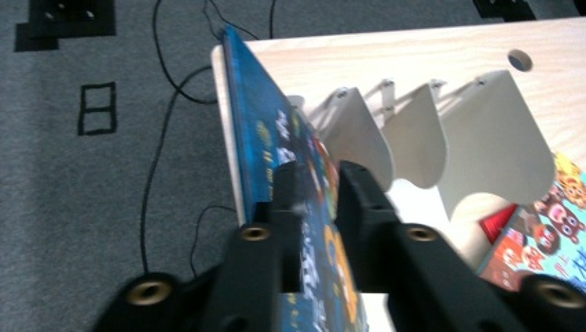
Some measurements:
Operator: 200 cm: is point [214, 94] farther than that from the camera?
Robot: no
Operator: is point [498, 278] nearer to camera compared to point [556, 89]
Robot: yes
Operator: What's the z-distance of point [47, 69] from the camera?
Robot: 104.5 cm
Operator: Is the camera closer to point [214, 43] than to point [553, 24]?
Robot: no
